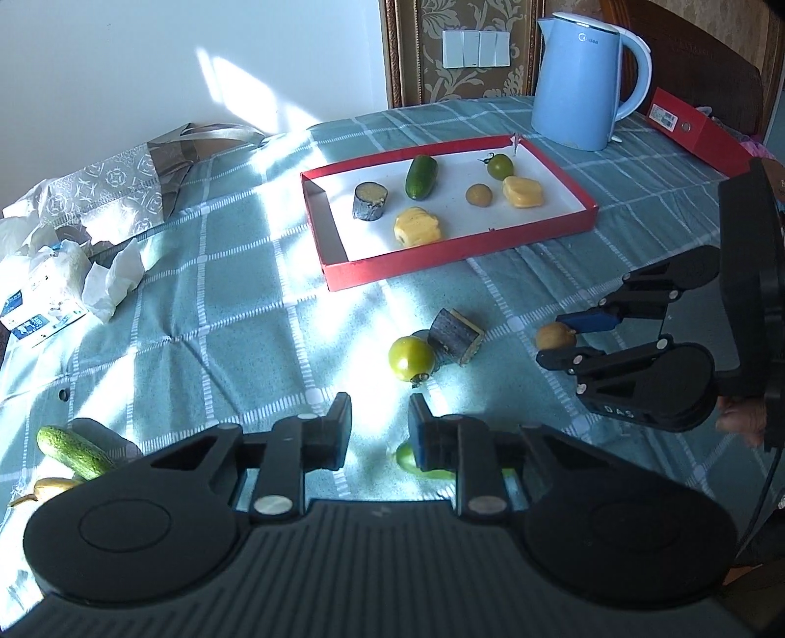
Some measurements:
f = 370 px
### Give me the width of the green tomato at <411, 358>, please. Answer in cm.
3.6 cm

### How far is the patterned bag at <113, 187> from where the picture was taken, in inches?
15.2 in

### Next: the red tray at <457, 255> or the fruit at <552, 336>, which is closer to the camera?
The fruit

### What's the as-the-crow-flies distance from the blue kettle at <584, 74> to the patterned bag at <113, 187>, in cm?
72.1 cm

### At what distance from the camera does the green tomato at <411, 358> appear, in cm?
26.0 cm

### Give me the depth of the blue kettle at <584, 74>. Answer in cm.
42.0 cm

